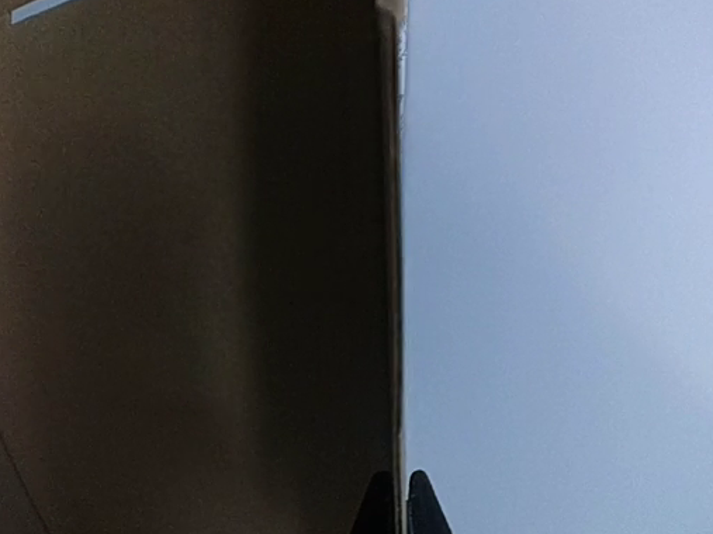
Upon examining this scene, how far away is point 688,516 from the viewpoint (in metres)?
0.461

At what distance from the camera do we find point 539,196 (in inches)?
20.00

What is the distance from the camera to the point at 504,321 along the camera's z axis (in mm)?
546

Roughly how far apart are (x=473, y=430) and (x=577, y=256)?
25.8cm

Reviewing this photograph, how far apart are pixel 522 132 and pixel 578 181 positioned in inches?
3.35

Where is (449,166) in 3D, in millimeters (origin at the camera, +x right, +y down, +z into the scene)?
(109, -118, 550)

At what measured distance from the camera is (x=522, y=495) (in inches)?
22.13

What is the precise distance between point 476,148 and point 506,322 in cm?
20.8

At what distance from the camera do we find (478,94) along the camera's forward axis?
0.521m

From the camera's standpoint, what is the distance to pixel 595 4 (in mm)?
442

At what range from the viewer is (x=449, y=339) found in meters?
0.580

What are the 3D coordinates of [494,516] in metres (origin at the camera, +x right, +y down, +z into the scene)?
(0.184, 0.348, 0.584)

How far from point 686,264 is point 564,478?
12.05 inches

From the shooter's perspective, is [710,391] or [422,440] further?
[422,440]

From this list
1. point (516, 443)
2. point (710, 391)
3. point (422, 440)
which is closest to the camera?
point (710, 391)

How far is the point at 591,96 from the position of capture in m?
0.464

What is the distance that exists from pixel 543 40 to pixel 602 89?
8.9 centimetres

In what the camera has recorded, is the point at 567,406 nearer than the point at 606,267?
No

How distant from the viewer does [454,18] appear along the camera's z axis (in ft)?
1.700

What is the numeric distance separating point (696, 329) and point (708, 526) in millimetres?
287

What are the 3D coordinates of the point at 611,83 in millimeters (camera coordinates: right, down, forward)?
(280, -202, 451)

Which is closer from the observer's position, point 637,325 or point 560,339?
point 637,325

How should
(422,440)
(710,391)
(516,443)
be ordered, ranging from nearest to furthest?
1. (710,391)
2. (516,443)
3. (422,440)
